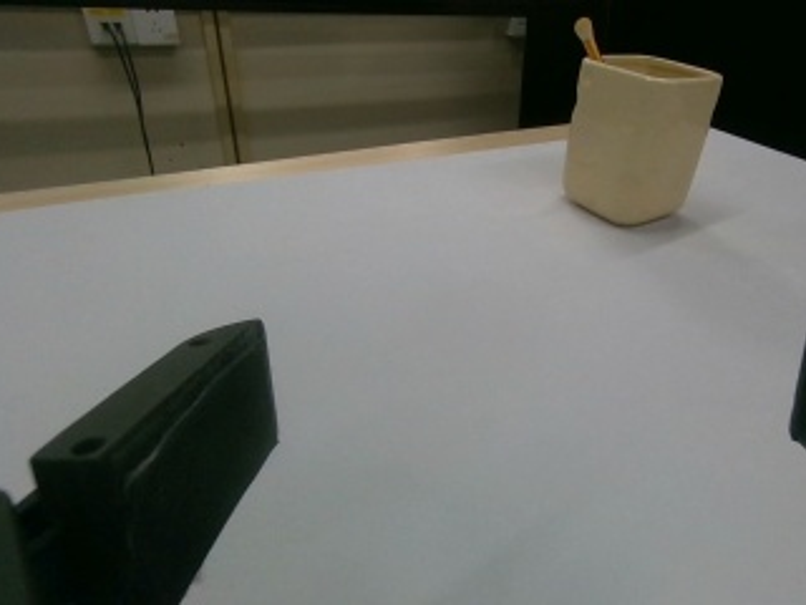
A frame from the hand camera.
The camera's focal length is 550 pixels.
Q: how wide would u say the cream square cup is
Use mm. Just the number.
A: 99
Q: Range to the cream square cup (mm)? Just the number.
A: 365
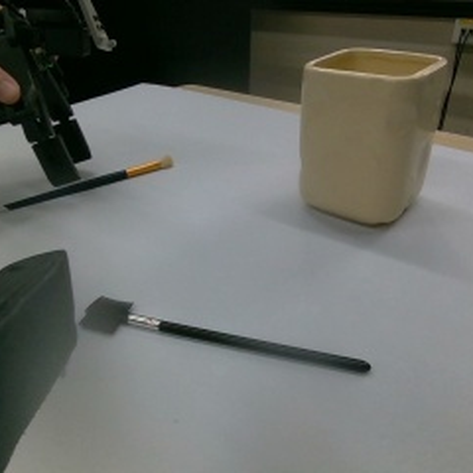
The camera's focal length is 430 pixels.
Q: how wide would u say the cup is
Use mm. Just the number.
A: 95
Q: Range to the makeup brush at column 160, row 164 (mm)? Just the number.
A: 425
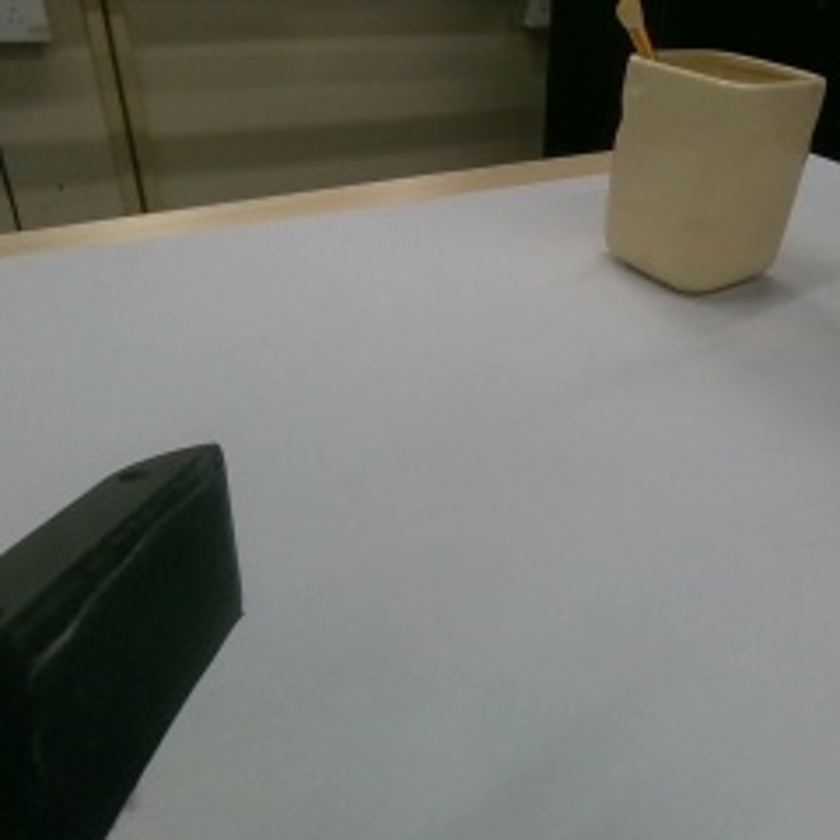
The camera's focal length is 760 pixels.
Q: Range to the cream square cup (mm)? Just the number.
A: 358
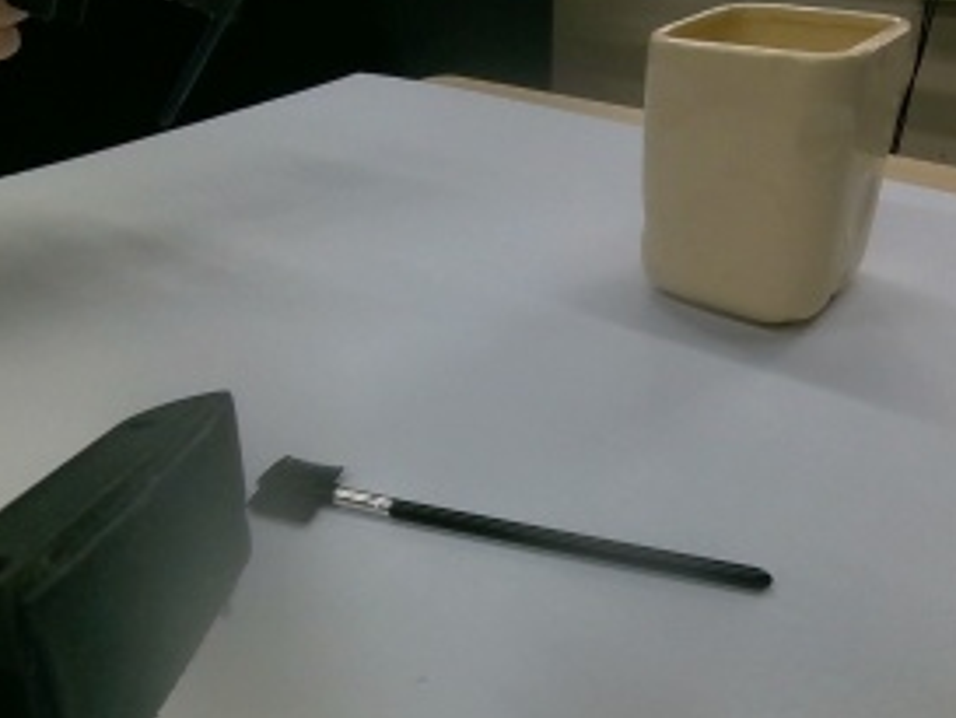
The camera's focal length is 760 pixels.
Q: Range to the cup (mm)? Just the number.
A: 261
